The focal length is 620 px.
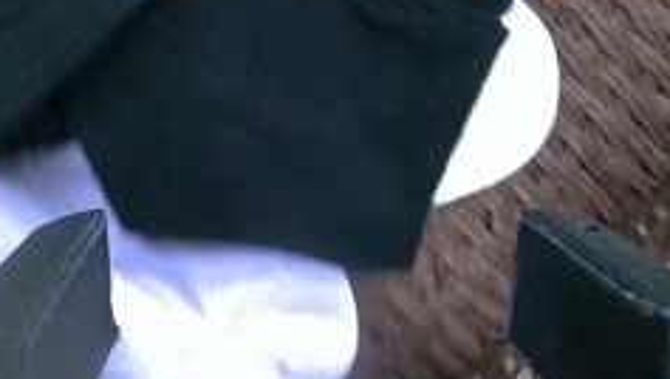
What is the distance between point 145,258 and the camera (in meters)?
0.173

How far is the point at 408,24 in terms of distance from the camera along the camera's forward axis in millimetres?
186

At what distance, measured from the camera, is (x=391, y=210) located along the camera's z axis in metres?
0.196

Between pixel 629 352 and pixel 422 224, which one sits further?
pixel 422 224

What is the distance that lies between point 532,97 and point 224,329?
127 millimetres

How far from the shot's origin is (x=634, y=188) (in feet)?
0.772

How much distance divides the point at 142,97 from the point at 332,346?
0.107 metres

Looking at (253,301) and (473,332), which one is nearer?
(253,301)

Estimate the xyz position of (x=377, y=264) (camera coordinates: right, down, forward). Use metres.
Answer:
(0.013, 0.024, 0.202)

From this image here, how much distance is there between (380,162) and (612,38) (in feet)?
0.313

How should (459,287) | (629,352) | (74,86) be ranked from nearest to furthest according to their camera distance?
(629,352), (74,86), (459,287)

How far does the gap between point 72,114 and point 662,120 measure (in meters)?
0.199

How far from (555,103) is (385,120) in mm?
64

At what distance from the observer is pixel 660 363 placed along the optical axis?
71mm

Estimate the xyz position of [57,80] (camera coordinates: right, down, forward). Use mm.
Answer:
(-63, -25, 133)

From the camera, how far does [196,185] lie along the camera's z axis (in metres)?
0.171

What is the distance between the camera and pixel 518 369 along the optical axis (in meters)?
0.214

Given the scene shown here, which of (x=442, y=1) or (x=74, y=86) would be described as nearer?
(x=74, y=86)

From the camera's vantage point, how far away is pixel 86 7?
0.445ft

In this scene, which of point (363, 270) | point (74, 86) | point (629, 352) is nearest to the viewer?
point (629, 352)

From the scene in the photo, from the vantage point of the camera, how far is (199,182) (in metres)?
0.171

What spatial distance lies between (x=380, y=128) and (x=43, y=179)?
0.331 feet

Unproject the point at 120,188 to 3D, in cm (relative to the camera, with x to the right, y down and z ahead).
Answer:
(-6.0, 0.0, 16.5)
